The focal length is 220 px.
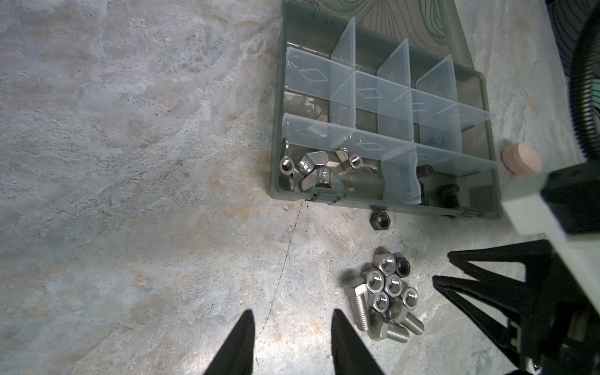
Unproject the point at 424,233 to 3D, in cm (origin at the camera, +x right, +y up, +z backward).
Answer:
(16.7, -5.9, -29.9)

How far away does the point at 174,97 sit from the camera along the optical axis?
0.735 ft

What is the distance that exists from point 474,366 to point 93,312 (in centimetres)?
43.1

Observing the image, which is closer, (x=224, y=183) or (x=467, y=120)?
(x=224, y=183)

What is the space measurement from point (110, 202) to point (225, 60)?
0.594ft

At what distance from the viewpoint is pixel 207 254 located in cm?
20.5

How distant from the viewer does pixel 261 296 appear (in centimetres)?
21.4

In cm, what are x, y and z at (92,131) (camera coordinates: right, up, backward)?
(-19.0, 4.8, -19.4)

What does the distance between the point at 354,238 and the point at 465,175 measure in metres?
0.199

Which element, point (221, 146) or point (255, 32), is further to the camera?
point (255, 32)

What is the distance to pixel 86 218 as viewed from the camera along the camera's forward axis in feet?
0.589

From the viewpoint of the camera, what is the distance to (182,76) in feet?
0.758

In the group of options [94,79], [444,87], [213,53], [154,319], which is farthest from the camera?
[444,87]

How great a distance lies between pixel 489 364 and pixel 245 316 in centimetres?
38.6

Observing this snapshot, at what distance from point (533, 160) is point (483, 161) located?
18.4 cm

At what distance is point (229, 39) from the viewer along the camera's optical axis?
0.844 feet

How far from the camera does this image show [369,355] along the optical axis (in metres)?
0.067

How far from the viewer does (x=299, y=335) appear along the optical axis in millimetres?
220

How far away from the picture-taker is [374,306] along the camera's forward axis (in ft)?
0.800

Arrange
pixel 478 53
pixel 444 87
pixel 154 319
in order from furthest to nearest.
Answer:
pixel 478 53
pixel 444 87
pixel 154 319

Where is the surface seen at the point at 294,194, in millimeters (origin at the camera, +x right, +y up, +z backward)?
(-5, -6, -196)

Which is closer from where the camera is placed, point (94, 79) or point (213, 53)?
point (94, 79)

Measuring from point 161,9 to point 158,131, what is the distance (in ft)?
0.432
